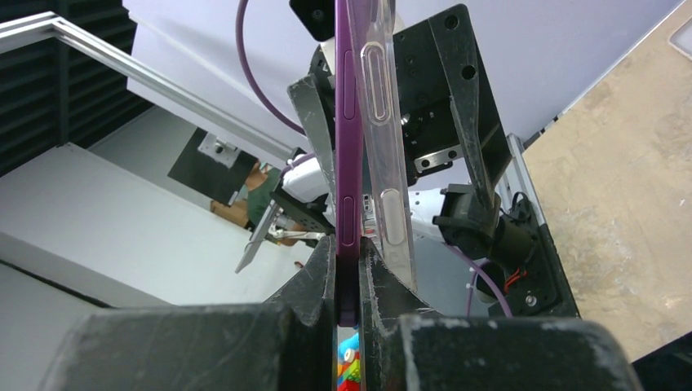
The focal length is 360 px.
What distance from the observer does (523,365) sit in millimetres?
31

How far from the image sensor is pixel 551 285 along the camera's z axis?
0.441m

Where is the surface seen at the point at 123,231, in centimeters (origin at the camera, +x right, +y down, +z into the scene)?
(-164.5, 22.5, 252.1)

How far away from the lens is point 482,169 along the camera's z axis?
17.6 cm

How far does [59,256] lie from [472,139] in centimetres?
282.5

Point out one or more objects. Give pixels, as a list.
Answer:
- phone case (383, 122)

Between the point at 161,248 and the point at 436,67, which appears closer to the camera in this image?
the point at 436,67

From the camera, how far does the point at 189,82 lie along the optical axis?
89.6 cm

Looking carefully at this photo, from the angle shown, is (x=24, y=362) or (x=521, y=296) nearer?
(x=521, y=296)

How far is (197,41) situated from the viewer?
848mm

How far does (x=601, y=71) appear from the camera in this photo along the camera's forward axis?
0.599m

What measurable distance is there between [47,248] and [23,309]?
15.19 inches

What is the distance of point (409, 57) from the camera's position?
22.7cm

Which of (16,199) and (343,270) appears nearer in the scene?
(343,270)

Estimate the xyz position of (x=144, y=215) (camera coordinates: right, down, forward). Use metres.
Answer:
(-1.587, 0.115, 2.686)

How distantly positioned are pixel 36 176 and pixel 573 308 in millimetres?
3260

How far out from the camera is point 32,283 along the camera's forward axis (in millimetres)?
2264

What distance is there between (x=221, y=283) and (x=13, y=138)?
166.9 centimetres
